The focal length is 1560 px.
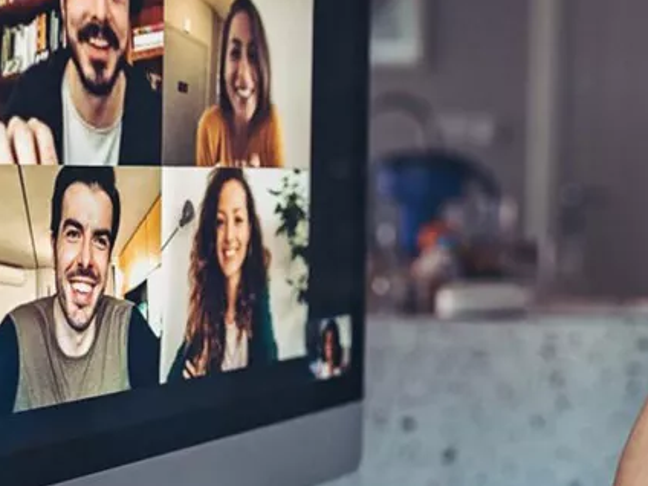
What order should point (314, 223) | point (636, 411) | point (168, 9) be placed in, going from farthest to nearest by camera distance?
point (636, 411)
point (314, 223)
point (168, 9)

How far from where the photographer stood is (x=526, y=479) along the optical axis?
172 cm

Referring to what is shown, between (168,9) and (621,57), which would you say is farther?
(621,57)

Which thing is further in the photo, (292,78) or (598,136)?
(598,136)

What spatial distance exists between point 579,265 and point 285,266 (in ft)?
12.7

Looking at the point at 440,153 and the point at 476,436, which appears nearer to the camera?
the point at 476,436

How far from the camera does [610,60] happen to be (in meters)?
4.97

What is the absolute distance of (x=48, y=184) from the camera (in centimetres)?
90

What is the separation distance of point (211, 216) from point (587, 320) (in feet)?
2.48

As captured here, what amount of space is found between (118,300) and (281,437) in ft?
0.82

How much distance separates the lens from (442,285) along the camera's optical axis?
193cm

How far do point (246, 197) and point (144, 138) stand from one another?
0.46 ft

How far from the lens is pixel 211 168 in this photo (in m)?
1.05

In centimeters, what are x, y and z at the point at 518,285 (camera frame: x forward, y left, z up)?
(192, -24, -5)

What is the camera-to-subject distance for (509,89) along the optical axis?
5.17m

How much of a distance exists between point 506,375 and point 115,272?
845 mm

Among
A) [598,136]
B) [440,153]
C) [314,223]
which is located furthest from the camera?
[598,136]

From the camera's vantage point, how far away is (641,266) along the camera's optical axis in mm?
4944

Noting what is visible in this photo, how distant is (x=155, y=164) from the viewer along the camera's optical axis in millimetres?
980

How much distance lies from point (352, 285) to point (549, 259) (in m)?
3.45

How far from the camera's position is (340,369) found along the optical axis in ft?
4.08

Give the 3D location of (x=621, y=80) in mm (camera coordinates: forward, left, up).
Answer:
(4939, -949, 520)

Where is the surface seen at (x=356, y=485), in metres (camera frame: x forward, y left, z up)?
(1.74, -0.04, -0.27)
